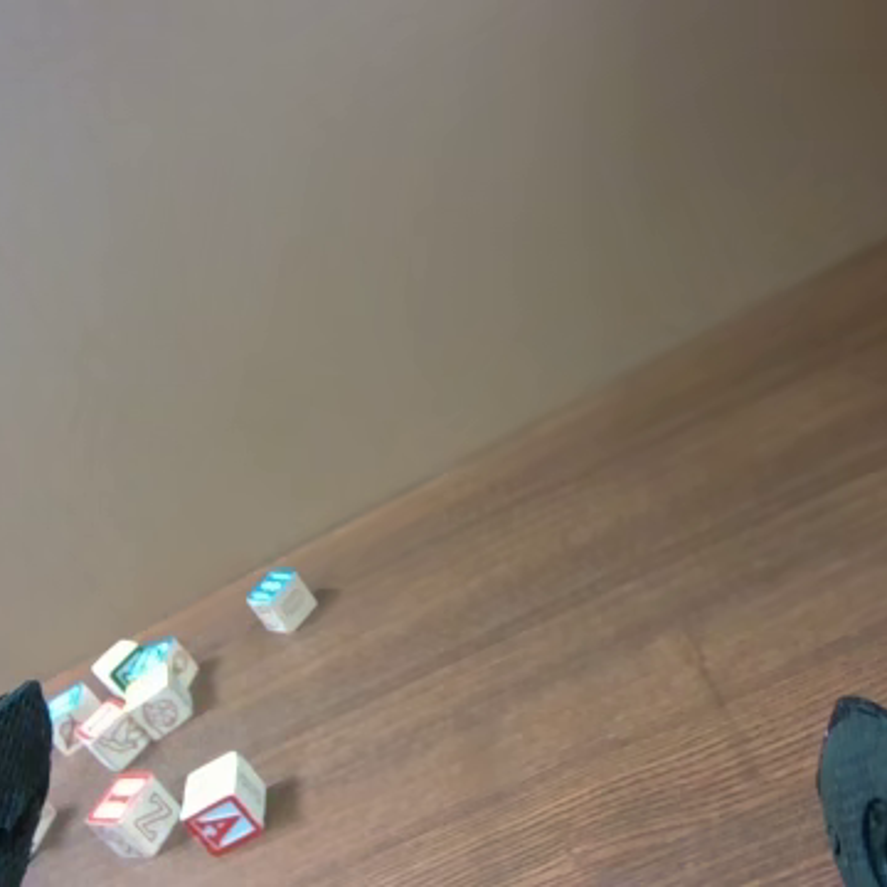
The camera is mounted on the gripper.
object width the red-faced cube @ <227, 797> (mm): 39
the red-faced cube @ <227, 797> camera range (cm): 37.7
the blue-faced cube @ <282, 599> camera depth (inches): 21.2
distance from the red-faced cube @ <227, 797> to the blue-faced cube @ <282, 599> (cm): 17.4
